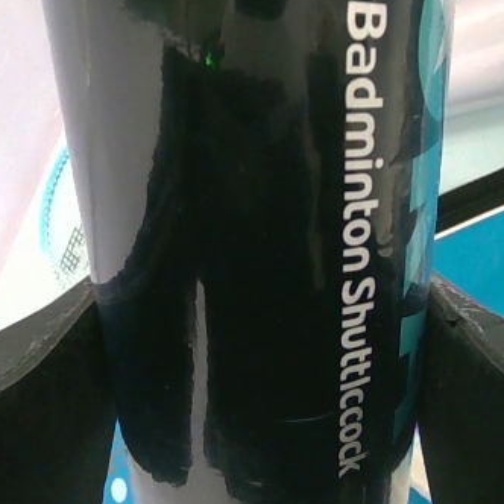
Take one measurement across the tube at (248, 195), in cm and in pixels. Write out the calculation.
True size ≈ 5.7 cm
Edge pixels: (78, 195), (436, 195)
Apparent size = 436 - 78 = 358 px
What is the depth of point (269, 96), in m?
0.074
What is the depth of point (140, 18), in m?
0.073
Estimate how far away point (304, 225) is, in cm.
8.1
